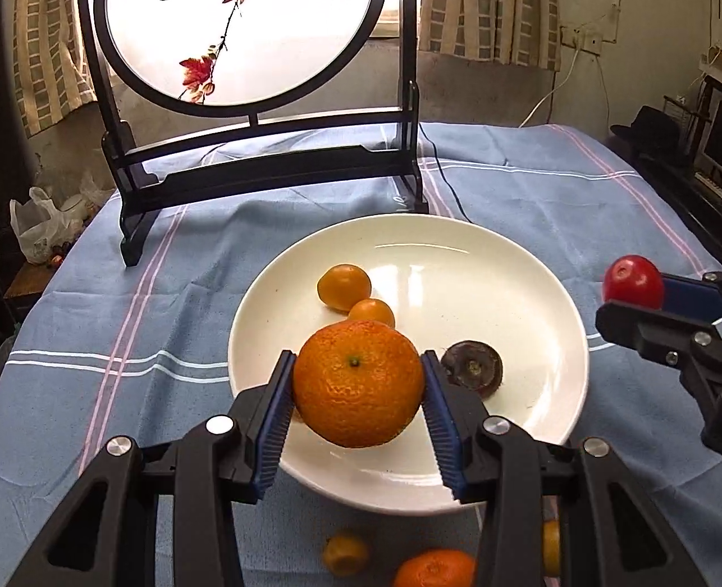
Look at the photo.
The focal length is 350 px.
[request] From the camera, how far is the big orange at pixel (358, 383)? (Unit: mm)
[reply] Roughly 95 mm from the viewpoint.
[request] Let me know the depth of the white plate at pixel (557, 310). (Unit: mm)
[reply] I'd estimate 239 mm.
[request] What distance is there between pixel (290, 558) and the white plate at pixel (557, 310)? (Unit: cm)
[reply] 25.2 cm
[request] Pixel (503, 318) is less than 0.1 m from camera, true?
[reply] Nope
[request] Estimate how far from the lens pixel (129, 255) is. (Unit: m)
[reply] It's 0.332 m away.
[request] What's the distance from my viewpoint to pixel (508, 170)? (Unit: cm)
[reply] About 45.4 cm.
